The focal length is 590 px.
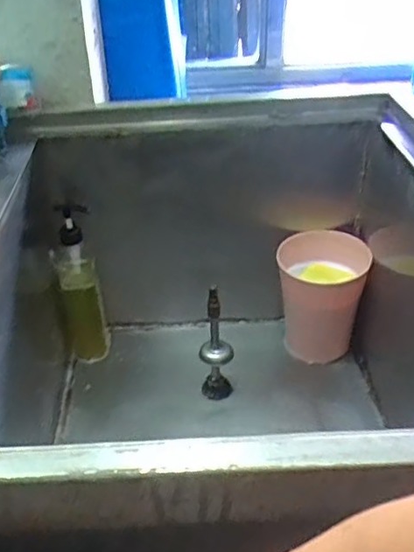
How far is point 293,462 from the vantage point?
13.77 inches

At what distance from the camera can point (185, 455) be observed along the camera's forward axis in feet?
1.17

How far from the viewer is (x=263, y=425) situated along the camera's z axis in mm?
935

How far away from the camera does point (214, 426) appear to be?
94.1cm

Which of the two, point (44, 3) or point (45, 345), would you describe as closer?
point (44, 3)

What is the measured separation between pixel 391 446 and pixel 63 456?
201mm

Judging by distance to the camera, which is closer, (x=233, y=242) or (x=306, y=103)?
(x=306, y=103)

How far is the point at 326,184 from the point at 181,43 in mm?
1012

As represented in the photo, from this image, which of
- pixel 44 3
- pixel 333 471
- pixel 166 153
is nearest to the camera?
pixel 333 471

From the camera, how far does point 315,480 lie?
1.151 ft

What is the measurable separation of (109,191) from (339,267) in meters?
0.43

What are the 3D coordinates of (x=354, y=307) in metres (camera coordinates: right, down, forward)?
(0.243, 0.052, 0.983)

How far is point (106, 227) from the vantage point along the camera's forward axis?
43.23 inches

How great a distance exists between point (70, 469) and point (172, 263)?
2.808ft

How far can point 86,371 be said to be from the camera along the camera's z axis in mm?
1056

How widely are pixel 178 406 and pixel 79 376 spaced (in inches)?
7.96

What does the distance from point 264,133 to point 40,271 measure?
433 millimetres

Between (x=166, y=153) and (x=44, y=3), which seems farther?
(x=166, y=153)

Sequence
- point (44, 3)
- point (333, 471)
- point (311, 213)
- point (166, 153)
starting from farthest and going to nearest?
point (311, 213), point (166, 153), point (44, 3), point (333, 471)

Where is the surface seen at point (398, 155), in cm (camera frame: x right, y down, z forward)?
(28.3, -17.8, 89.8)

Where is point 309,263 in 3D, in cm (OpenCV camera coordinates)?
(18.5, -2.2, 107.9)

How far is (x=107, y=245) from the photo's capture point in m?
1.13

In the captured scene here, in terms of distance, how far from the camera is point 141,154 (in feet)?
3.25
